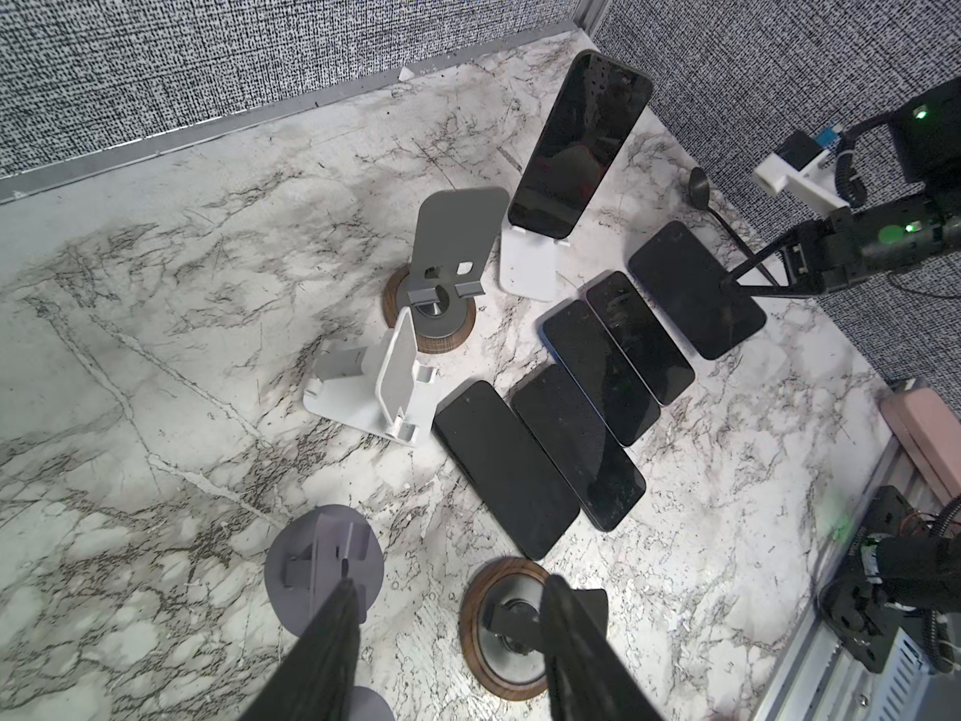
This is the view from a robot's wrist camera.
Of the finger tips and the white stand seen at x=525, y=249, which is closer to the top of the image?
The white stand seen at x=525, y=249 is closer to the top edge than the finger tips.

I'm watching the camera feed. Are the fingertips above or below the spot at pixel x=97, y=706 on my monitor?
In the photo, the fingertips are above the spot at pixel x=97, y=706.

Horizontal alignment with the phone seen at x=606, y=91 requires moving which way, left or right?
Right, I think.

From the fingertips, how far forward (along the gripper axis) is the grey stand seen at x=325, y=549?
13.4 centimeters forward.

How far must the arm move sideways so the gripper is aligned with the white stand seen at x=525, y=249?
Close to 9.2 centimeters to the right.

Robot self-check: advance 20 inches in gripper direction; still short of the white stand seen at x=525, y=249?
no

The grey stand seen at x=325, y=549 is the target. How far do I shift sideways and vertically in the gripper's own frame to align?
Move the gripper 8.2 centimeters to the left and 13.8 centimeters down.

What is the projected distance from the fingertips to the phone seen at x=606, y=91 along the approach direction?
About 32.3 centimeters, forward only.

